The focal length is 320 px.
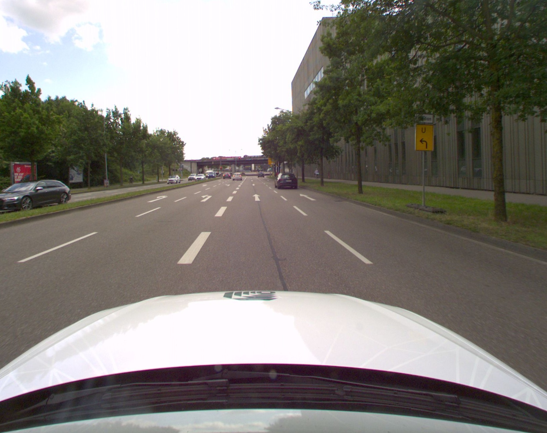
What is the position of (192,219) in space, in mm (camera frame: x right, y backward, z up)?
(-2701, -10370, -80)

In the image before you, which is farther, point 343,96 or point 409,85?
point 343,96

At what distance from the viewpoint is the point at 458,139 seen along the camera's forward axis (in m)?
20.6

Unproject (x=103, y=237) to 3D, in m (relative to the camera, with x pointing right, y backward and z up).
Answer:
(-4.05, -7.32, -0.50)

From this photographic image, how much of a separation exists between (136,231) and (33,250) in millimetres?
2310

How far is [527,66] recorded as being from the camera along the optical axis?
23.1 ft

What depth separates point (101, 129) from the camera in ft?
121

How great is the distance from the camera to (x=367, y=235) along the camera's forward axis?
26.0ft

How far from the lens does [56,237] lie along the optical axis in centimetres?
742

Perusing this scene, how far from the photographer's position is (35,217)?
9.90 metres

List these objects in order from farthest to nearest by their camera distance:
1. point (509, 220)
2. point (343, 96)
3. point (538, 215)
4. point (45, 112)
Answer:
point (45, 112) > point (343, 96) > point (538, 215) > point (509, 220)

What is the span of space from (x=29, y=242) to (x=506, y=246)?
1001cm

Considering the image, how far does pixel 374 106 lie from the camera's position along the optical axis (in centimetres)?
1498

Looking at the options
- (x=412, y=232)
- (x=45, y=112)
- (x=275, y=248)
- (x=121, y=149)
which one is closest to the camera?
(x=275, y=248)

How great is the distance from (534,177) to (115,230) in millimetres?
18072

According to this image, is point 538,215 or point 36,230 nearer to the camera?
point 36,230

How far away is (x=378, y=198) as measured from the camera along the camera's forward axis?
15.6 meters

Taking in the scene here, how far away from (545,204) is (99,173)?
5554 cm

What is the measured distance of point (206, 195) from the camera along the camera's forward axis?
20.6 metres

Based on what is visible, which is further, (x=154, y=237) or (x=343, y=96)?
(x=343, y=96)

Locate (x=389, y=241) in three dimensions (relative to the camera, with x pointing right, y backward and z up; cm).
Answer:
(246, -727, -49)

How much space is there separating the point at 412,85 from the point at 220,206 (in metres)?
8.80

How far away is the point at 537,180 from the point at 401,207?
28.4 ft
